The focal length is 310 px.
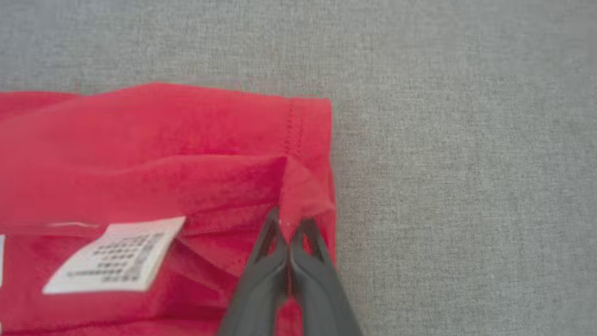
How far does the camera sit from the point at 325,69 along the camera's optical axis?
0.544 ft

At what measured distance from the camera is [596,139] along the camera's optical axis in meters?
0.167

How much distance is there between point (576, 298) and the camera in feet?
0.468

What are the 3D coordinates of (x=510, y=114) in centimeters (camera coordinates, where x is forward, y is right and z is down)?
(16.6, 11.2, -2.8)

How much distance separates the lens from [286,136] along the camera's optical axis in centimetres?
14.4

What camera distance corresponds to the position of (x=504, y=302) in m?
0.140

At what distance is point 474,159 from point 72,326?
8.05 inches

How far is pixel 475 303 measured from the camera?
0.457ft

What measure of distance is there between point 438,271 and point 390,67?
105 mm

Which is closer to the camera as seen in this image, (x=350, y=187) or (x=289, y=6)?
(x=350, y=187)

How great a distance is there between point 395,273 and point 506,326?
5.9 centimetres

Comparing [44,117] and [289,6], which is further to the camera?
[289,6]

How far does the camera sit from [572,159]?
0.533 ft

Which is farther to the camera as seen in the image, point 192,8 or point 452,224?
point 192,8

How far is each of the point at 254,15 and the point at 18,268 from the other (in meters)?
0.165

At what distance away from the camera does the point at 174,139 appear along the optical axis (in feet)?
0.468

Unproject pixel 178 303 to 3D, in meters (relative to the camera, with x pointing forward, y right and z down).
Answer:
(0.134, -0.054, 0.061)
